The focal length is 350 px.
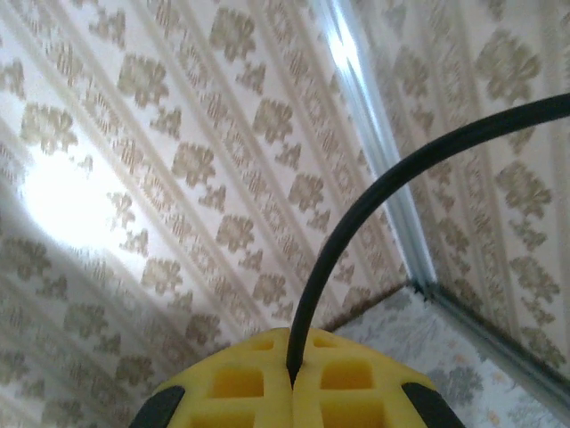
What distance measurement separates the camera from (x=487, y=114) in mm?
360

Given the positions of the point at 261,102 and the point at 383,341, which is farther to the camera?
the point at 383,341

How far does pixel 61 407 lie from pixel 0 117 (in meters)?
0.487

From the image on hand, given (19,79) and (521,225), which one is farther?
(19,79)

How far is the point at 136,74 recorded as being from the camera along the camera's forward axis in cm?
47.0

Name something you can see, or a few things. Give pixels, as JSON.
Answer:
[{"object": "black cable", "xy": [356, 205]}]

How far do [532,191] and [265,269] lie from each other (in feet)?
1.381

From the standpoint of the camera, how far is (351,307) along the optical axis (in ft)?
2.374

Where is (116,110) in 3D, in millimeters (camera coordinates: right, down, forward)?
(-237, -143, 476)

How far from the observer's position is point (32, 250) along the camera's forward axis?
0.503 metres

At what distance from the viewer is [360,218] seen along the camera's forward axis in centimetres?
6.5

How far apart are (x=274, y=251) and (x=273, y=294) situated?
0.091 meters

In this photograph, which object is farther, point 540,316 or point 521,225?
point 540,316

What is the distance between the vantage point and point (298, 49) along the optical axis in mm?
522

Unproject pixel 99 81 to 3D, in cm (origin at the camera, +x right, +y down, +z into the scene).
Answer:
(-25.1, -17.6, 45.9)

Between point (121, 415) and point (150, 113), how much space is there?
1.810 feet

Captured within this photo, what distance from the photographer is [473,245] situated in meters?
0.520

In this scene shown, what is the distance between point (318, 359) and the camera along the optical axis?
7.3 centimetres
